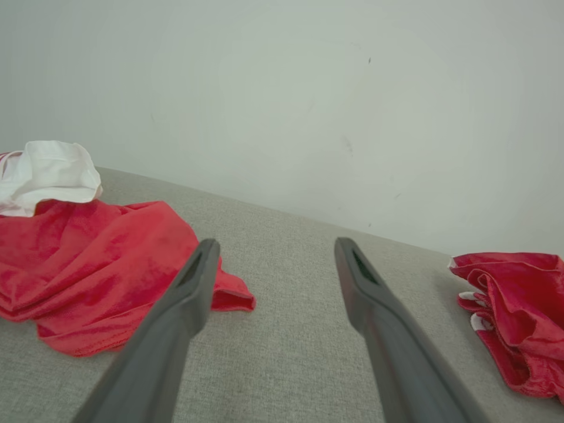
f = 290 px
Using depth, how far is the point at 139,298 from the point at 227,26?
(a) 18.4 cm
(b) 31.6 cm
(c) 54.2 cm
c
quick q: the point at 460,326 farther from cam than the point at 227,26?
(a) No
(b) Yes
a
8 cm: is the point at 130,303 farther than that from the camera?
(a) No
(b) Yes
b
What's the range from the camera to the point at 143,41?
(a) 27.3 cm
(b) 38.7 cm
(c) 55.1 cm
c
I wonder if the point at 251,61 is further away from the camera than the point at 214,185.
(a) Yes
(b) No
b
